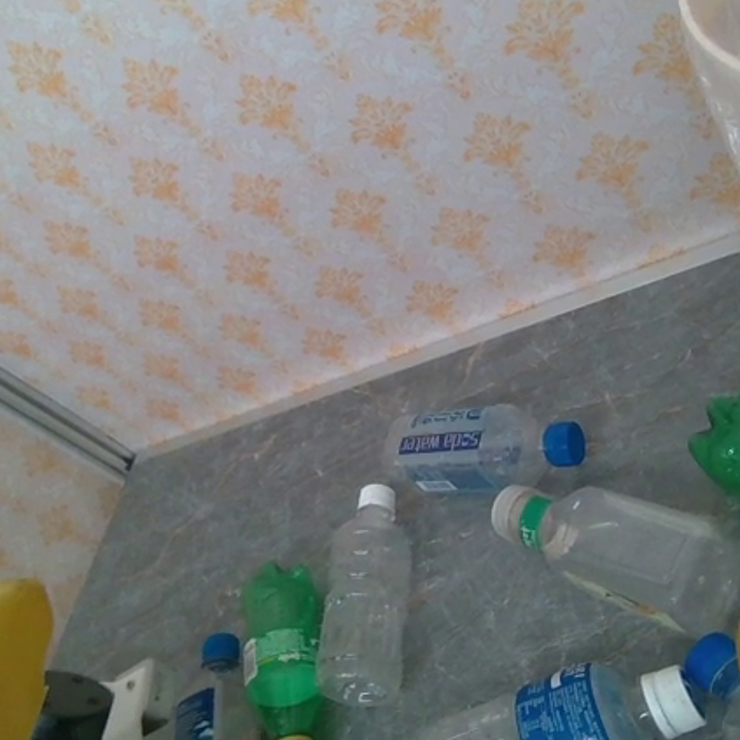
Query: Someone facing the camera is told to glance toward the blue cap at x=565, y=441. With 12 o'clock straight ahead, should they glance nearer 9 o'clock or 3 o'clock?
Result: 9 o'clock
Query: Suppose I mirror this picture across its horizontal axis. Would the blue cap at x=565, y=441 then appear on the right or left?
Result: right
